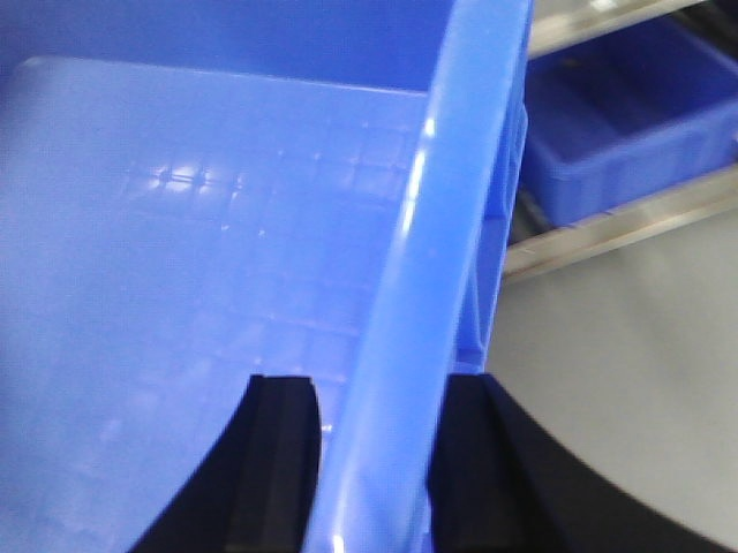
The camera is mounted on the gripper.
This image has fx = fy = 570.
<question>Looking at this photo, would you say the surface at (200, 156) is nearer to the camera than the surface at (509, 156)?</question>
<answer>No</answer>
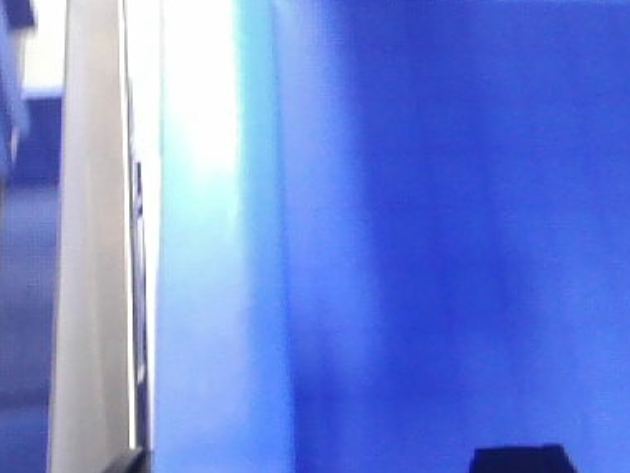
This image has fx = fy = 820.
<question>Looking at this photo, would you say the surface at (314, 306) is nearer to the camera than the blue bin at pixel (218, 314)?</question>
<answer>No</answer>
